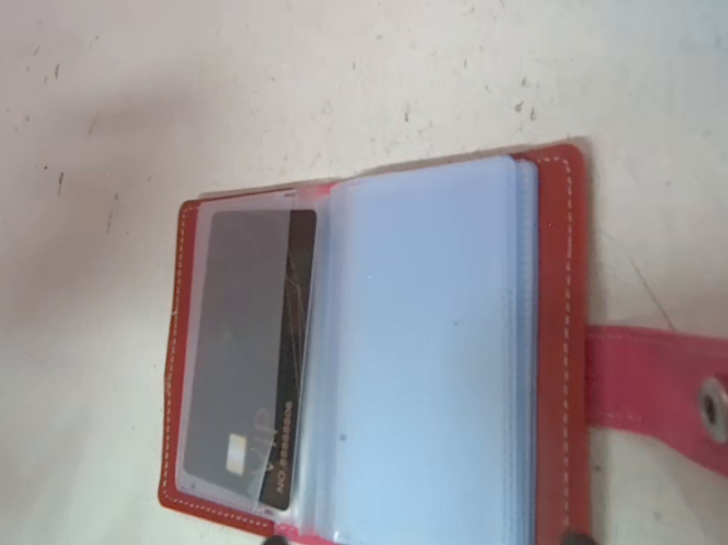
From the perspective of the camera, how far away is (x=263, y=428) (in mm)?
197

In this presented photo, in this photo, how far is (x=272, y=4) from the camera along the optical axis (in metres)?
0.23

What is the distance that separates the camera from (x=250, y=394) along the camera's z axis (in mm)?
203

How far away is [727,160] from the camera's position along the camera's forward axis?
125 millimetres

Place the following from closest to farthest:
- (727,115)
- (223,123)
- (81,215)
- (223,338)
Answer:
(727,115) → (223,338) → (223,123) → (81,215)

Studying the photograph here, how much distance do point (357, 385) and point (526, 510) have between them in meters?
0.06

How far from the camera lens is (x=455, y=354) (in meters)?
0.16

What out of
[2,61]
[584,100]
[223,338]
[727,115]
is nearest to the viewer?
[727,115]

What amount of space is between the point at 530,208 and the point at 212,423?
0.422 ft

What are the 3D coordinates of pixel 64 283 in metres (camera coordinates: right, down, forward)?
(-0.140, 0.003, 0.306)

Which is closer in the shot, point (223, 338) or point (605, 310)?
point (605, 310)

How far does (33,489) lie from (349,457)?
199 millimetres

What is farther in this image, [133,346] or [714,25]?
[133,346]

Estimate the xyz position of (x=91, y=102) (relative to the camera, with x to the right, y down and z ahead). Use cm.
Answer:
(-13.4, -8.1, 31.2)

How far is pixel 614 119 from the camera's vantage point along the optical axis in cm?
14.3

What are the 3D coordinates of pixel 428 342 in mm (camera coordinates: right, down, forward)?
(18, 17, 162)

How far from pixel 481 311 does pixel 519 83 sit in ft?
0.20

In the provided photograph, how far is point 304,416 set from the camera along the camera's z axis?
18.7 cm

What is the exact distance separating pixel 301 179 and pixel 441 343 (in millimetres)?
82

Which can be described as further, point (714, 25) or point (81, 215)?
point (81, 215)

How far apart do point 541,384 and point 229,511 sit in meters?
0.12

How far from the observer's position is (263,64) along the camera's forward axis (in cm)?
23.0

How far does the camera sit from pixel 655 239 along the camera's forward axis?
134 millimetres
